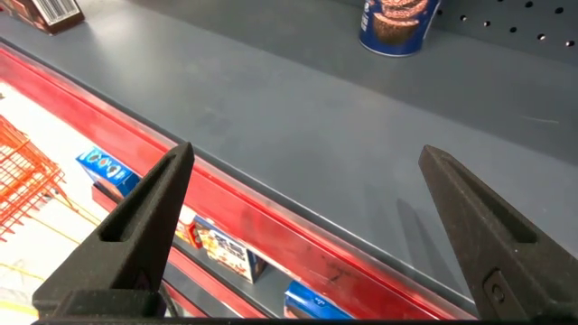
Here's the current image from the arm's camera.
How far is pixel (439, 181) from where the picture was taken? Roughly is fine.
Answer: 114 millimetres
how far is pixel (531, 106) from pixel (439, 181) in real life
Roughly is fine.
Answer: 221 millimetres
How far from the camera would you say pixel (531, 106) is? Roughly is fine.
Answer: 259 millimetres
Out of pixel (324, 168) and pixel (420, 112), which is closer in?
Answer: pixel (324, 168)
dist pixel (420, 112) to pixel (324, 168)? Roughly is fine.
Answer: 108 millimetres
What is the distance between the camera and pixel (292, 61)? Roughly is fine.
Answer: 297 millimetres
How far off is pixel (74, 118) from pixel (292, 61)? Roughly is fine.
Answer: 220 millimetres
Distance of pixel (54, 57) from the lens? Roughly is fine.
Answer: 296 millimetres
